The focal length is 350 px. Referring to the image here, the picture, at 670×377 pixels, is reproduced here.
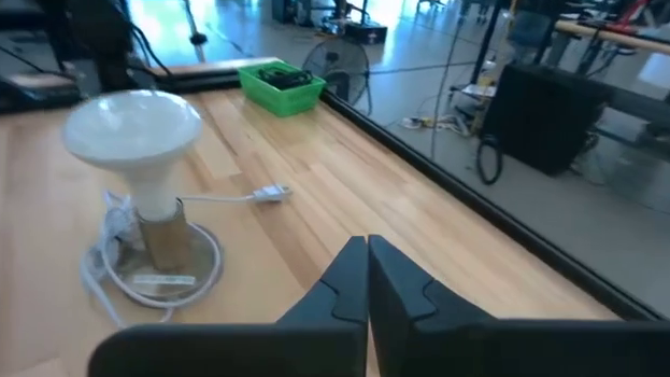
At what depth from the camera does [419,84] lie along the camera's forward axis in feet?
11.61

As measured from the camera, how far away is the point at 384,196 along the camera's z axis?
50.0 centimetres

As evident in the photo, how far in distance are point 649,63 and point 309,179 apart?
321.7 centimetres

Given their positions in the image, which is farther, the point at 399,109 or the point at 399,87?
the point at 399,87

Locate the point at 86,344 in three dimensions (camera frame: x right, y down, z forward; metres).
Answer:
(-0.207, 0.129, 0.285)

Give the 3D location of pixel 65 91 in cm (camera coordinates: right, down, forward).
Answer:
(-48.5, -17.5, 61.9)

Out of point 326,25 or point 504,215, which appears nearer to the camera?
point 504,215

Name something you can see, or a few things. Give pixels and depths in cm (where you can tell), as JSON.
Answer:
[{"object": "white stand", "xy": [133, 130], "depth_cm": 24.1}, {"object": "white cable", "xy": [261, 194]}]

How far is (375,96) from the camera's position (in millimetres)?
3170

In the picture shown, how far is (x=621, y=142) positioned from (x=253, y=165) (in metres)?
2.97

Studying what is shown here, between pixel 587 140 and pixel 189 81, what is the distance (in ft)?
8.38

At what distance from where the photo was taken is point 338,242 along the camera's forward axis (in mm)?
415

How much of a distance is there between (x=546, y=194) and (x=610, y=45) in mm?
1243

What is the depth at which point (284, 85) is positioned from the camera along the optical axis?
67.9 centimetres

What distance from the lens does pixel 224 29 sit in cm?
431.6

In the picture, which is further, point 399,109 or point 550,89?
point 399,109

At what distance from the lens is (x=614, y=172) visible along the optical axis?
247.8 centimetres

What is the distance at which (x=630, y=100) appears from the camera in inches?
84.61
